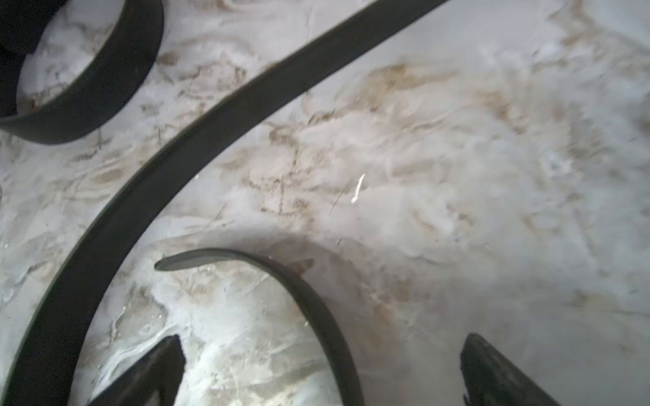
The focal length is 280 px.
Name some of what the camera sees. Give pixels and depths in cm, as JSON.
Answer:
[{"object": "tight coil", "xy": [99, 114], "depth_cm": 21.5}]

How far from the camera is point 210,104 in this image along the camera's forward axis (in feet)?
0.685

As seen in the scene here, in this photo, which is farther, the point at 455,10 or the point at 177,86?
the point at 177,86

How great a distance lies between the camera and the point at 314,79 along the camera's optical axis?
192 millimetres

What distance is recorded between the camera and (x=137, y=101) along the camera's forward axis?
226 mm

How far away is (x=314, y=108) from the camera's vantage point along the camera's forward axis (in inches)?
7.49

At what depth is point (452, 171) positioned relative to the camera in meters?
0.163

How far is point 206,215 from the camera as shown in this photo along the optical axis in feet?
0.609

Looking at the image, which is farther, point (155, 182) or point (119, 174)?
point (119, 174)

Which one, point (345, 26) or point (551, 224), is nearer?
point (551, 224)

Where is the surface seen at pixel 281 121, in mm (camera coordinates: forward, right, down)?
(192, -30, -52)

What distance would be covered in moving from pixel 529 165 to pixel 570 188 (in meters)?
0.021

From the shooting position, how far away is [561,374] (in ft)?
0.433

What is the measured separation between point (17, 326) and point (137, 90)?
0.575 feet

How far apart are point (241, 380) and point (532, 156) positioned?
195 millimetres

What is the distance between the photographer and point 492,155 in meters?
0.161

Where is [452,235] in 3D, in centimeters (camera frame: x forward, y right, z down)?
(15.5, 6.8, 1.6)

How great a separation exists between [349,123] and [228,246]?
10.6cm
